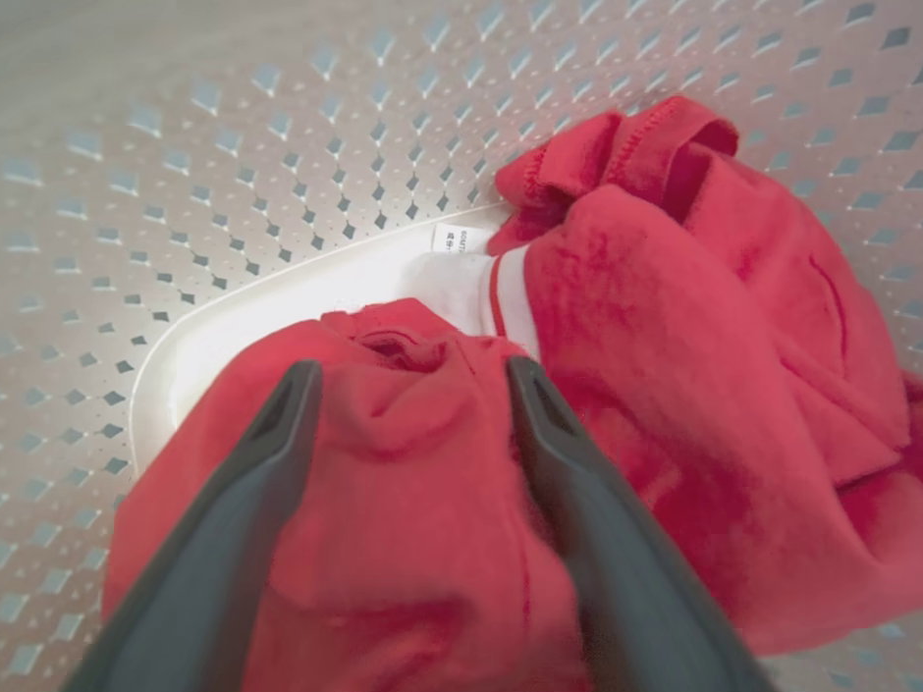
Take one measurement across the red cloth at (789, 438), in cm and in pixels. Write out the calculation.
Actual size ≈ 15.0 cm
Opposite edges: (560, 135), (917, 607)
Size in pixels = √((917 - 560)² + (607 - 135)²) = 592 px
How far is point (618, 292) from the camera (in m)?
0.118
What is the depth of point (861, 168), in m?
0.135
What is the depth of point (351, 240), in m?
0.172
